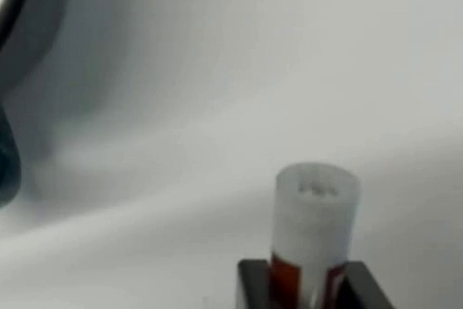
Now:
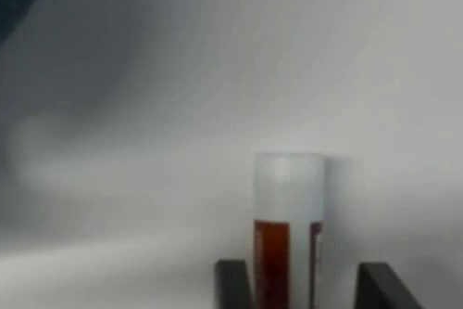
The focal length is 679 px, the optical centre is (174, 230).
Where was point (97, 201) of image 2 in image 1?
[119, 174]
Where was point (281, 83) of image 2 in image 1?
[243, 73]
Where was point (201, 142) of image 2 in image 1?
[190, 122]
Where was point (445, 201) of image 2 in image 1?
[372, 145]
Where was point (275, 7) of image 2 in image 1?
[233, 18]
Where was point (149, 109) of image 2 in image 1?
[149, 102]
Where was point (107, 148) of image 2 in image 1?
[122, 134]
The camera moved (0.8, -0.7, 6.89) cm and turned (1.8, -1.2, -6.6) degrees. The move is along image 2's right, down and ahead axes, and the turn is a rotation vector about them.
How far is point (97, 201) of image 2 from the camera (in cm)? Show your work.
Same point in image 1: (119, 174)
Lens distortion: small
With the camera's turn undone = (119, 174) rotated by (-1.8, 1.2, 6.6) degrees = (139, 190)
Disparity in x = 139 − 97 = 42 px
Pixels from centre = 139 − 174 = -35 px
Depth = (focal length × move right − pixels from centre × move ahead) ÷ disparity = (679 × 0.8 − (-35) × 6.89) ÷ 42 = (543.2 − (-241.15)) ÷ 42 = 784.35 ÷ 42 = 18.7 cm
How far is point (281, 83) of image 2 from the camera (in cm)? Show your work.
Same point in image 1: (243, 73)
Lens distortion: small
With the camera's turn undone = (243, 73) rotated by (-1.8, 1.2, 6.6) degrees = (273, 105)
Disparity in y = 105 − 83 = 22 px
Pixels from centre = 105 − 230 = -125 px
Depth = (focal length × move down − pixels from centre × move ahead) ÷ disparity = (679 × (-0.7) − (-125) × 6.89) ÷ 22 = (-475.3 − (-861.25)) ÷ 22 = 385.95 ÷ 22 = 17.5 cm
